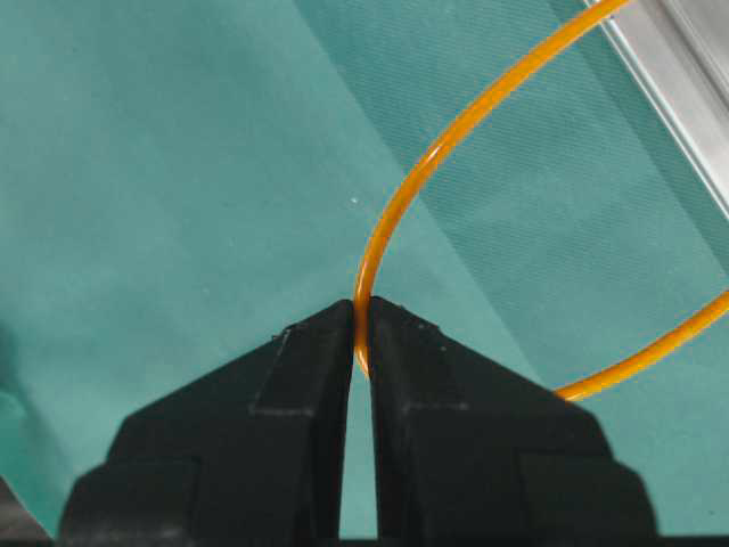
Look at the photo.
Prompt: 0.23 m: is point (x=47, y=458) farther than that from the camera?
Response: yes

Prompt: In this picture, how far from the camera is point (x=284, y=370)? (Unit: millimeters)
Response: 99 mm

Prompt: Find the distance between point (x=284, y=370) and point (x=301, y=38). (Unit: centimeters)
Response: 20.6 cm

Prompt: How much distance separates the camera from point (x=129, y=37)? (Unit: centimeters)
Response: 29.3 cm

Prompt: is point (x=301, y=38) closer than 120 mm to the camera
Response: no

